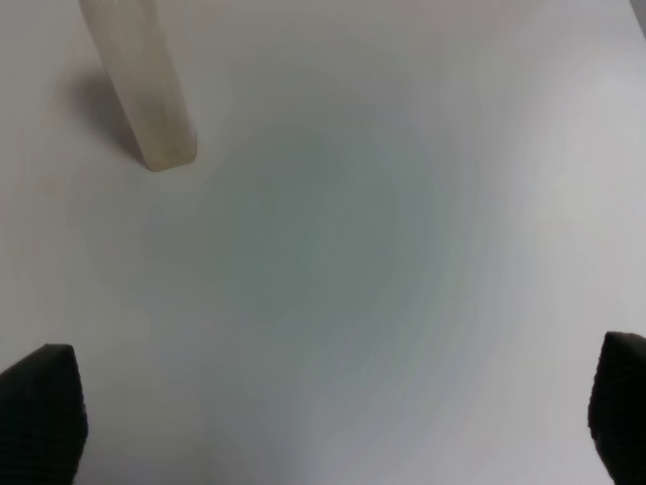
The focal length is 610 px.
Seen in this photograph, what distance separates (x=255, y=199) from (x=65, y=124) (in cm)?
17.3

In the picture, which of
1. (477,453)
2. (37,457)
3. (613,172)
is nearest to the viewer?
(37,457)

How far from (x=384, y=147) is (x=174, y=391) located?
244mm

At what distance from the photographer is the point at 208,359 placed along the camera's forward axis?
36.9 centimetres

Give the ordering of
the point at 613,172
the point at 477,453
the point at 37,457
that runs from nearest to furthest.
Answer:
the point at 37,457
the point at 477,453
the point at 613,172

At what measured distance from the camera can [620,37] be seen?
57.8 cm

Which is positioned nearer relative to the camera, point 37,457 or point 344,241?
point 37,457

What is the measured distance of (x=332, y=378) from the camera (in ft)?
1.191

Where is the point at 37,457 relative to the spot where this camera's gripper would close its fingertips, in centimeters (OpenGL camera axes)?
(-5.0, -0.5, 1.8)

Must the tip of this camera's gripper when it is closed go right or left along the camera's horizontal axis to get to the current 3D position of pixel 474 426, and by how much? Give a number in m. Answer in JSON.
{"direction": "right", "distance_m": 0.081}

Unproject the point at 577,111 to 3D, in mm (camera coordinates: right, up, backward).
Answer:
(209, 109, -512)

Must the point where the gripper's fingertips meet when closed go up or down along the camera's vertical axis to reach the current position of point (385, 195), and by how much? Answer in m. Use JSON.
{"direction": "up", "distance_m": 0.065}

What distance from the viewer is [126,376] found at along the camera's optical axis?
0.361 meters

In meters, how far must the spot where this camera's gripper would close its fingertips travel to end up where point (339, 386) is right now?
0.246

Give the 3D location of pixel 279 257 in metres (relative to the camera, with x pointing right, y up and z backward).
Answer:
(-0.031, -0.009, -0.416)

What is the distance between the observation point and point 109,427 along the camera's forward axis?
0.343 meters

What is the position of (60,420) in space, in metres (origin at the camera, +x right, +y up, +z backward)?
(-0.047, -0.031, -0.110)

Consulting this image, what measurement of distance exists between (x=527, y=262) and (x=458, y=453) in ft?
0.473

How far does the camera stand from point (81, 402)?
0.118 meters

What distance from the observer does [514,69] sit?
54.5cm

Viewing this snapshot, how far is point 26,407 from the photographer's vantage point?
98mm

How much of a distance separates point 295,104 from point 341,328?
0.703ft

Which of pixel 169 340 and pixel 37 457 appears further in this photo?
pixel 169 340

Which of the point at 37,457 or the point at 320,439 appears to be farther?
the point at 320,439

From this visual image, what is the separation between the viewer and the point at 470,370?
368mm

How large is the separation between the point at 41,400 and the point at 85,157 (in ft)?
1.317

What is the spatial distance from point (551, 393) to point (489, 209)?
14.1cm
